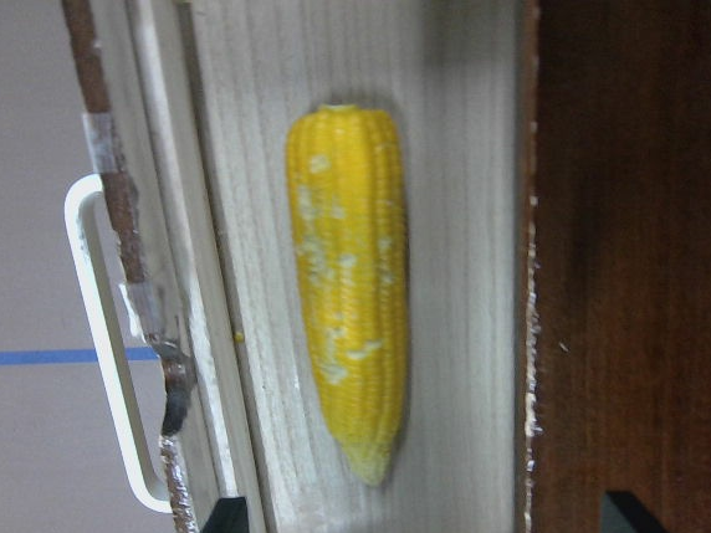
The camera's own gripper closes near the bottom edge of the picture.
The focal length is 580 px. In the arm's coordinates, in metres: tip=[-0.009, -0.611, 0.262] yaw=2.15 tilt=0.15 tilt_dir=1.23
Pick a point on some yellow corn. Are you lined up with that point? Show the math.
Yellow corn: at (342, 148)
Where the gripper would land: (383, 376)
Gap right in the image: about -0.014 m
Gap up in the image: about 0.100 m
Image right, in the arm's axes = (cos(yaw), sin(yaw)) = (cos(2.15), sin(2.15)) = (-0.547, 0.837)
Image up, in the arm's axes = (-sin(yaw), cos(yaw)) = (-0.837, -0.547)
Move = gap right * image right + gap up * image up = -0.014 * (-0.547, 0.837) + 0.100 * (-0.837, -0.547) = (-0.076, -0.066) m
New position = tip + move = (-0.009, -0.611) + (-0.076, -0.066) = (-0.085, -0.677) m
Length of the move = sqrt((-0.076)^2 + (-0.066)^2) = 0.101 m
Lined up (within 0.02 m)? 0.101 >= 0.02, so no
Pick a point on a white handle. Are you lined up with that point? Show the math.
White handle: at (91, 257)
Where the gripper would land: (383, 376)
Gap right in the image: about -0.123 m
Gap up in the image: about 0.058 m
Image right, in the arm's axes = (cos(yaw), sin(yaw)) = (cos(2.15), sin(2.15)) = (-0.547, 0.837)
Image up, in the arm's axes = (-sin(yaw), cos(yaw)) = (-0.837, -0.547)
Move = gap right * image right + gap up * image up = -0.123 * (-0.547, 0.837) + 0.058 * (-0.837, -0.547) = (0.019, -0.135) m
New position = tip + move = (-0.009, -0.611) + (0.019, -0.135) = (0.010, -0.746) m
Length of the move = sqrt(0.019^2 + (-0.135)^2) = 0.136 m
Lined up (within 0.02 m)? 0.136 >= 0.02, so no
